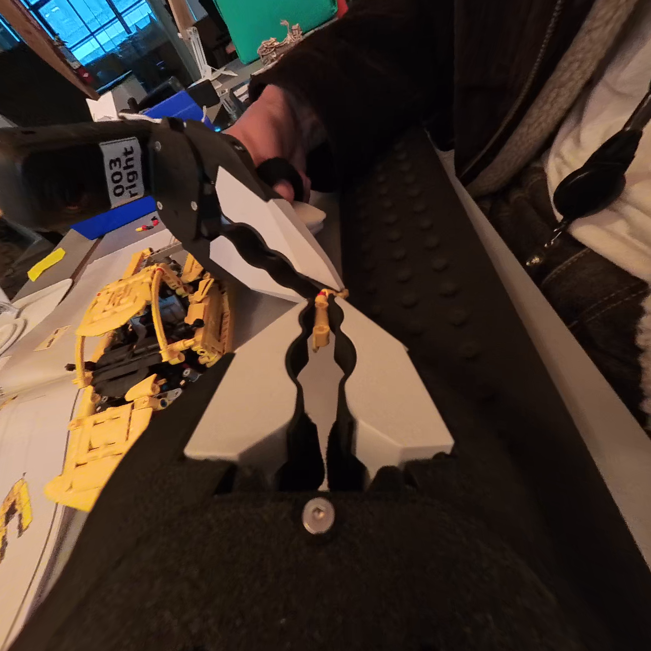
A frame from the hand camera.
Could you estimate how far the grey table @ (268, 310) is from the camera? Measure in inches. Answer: 9.9 in
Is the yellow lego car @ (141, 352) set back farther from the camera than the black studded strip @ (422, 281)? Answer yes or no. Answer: Yes
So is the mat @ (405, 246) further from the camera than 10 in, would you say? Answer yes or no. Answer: No
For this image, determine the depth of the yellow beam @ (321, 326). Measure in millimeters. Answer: 126 mm
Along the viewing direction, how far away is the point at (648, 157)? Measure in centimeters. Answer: 15.6 cm
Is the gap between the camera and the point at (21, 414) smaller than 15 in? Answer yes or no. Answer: Yes
